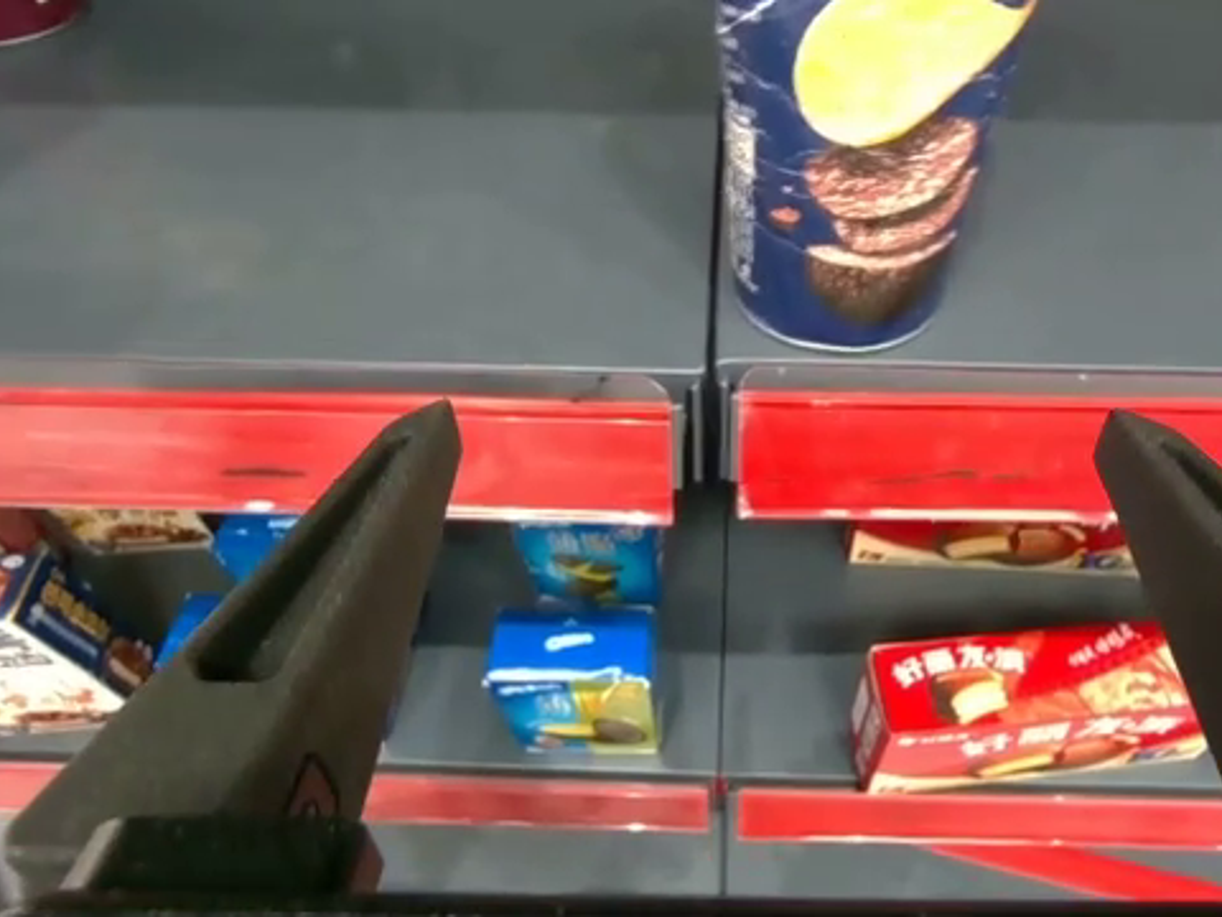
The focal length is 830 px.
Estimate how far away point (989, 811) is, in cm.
66.8
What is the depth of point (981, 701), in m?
0.573
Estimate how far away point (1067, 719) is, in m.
0.569
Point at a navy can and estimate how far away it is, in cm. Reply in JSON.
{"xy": [866, 80], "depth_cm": 19.8}
